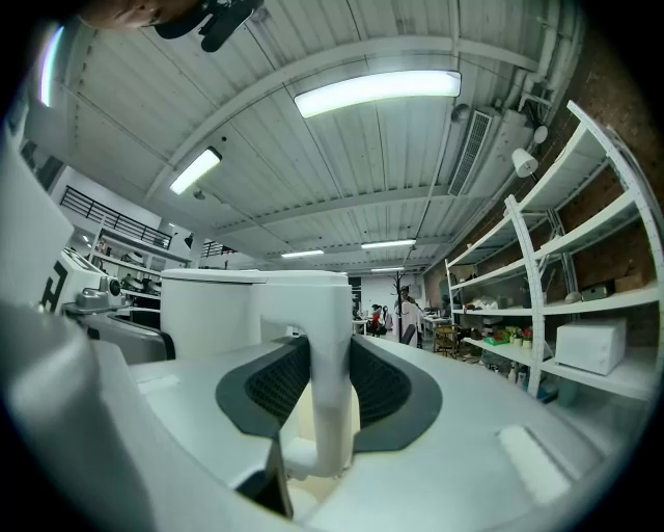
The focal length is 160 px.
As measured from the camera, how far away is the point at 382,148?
160.8cm

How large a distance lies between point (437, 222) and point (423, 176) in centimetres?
161.4

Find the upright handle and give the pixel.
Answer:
[329,364]

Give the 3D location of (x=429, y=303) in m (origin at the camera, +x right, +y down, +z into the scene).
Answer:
(3.129, 1.367, 4.545)

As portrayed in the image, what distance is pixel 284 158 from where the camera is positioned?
1.790m

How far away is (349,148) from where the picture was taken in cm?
164.8

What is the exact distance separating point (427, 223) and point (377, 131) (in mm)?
2532

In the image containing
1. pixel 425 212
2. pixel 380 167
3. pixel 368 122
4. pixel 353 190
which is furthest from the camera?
pixel 425 212

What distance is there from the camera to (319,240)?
13.788 feet

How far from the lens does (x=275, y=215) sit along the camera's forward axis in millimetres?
2960

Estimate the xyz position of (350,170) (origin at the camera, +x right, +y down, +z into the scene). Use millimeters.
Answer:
(245, -1259, 1999)

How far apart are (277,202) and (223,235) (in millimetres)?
1973

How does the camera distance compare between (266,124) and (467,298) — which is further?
(467,298)

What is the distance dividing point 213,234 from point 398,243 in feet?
14.959

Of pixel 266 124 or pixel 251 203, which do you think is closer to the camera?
pixel 266 124

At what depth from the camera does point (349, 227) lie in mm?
3511

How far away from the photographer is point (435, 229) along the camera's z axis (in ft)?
11.151

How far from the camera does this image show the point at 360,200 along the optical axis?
7.939ft
